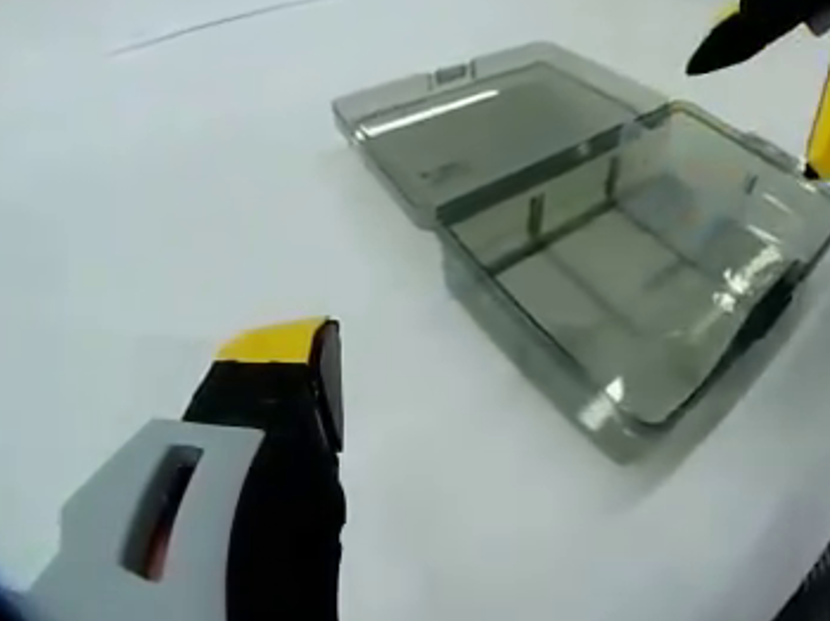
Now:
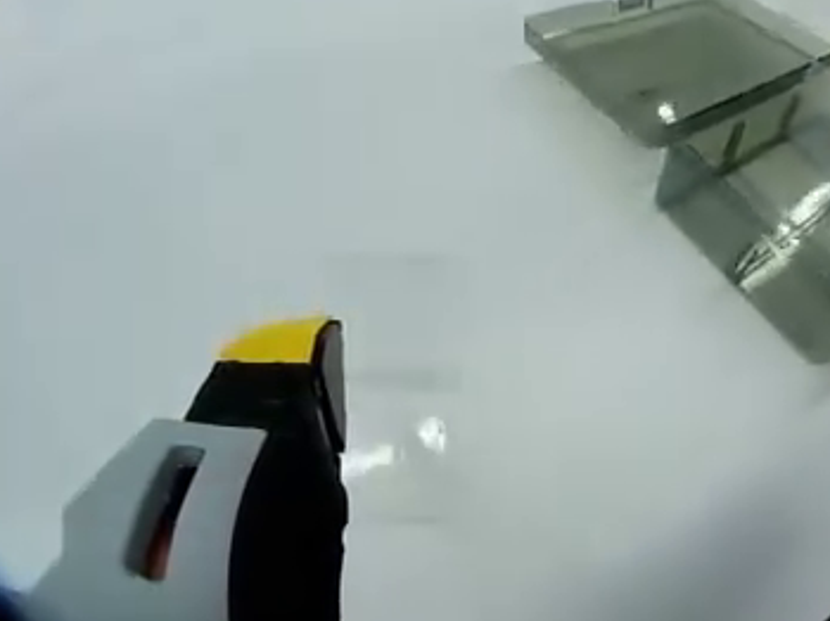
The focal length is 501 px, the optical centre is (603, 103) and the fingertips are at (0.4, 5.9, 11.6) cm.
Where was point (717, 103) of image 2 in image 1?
[503, 176]
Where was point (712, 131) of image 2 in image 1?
[503, 208]
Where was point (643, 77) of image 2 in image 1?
[449, 152]
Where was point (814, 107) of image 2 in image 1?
[644, 168]
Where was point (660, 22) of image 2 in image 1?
[484, 91]
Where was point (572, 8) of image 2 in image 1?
[383, 86]
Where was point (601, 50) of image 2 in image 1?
[409, 128]
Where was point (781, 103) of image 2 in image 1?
[598, 167]
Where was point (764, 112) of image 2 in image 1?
[577, 180]
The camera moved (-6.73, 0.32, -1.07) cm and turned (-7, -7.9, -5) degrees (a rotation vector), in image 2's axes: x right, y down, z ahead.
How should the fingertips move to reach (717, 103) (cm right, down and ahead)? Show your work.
Same point in image 1: (503, 176)
Lens distortion: small
Corrected for the turn = (503, 176) rotated by (7, 7.9, 5) degrees = (571, 108)
Shift in x = 571 - 717 = -146 px
Pixels from centre = 571 - 603 = -32 px
Depth = (focal length * move right - pixels from centre * move ahead) / shift = (501 * (-6.73) - (-32) * (-1.07)) / (-146) = (-3371.73 - 34.24) / (-146) = -3405.97 / (-146) = 23.3 cm
Right of the camera = (x - centre x) * depth / focal length = (717 - 603) * 23.3 / 501 = 5.3 cm
Down from the camera = (y - centre y) * depth / focal length = (103 - 103) * 23.3 / 501 = 0.0 cm
From the fingertips = (right, down, depth) - fingertips = (5.3, 0.0, 23.3) - (0.4, 5.9, 11.6) = (4.9, -5.9, 11.7) cm
Would closing now pinch that exact spot? no
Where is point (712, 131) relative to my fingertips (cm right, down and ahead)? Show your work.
Same point in image 1: (503, 208)
Lens distortion: small
Corrected for the turn = (503, 208) rotated by (7, 7.9, 5) degrees = (569, 138)
Shift in x = 569 - 712 = -143 px
Pixels from centre = 569 - 603 = -34 px
Depth = (focal length * move right - pixels from centre * move ahead) / shift = (501 * (-6.73) - (-34) * (-1.07)) / (-143) = (-3371.73 - 36.38) / (-143) = -3408.11 / (-143) = 23.8 cm
Right of the camera = (x - centre x) * depth / focal length = (712 - 603) * 23.8 / 501 = 5.2 cm
Down from the camera = (y - centre y) * depth / focal length = (131 - 103) * 23.8 / 501 = 1.3 cm
From the fingertips = (right, down, depth) - fingertips = (5.2, 1.3, 23.8) - (0.4, 5.9, 11.6) = (4.8, -4.6, 12.2) cm
Would closing now pinch that exact spot? no
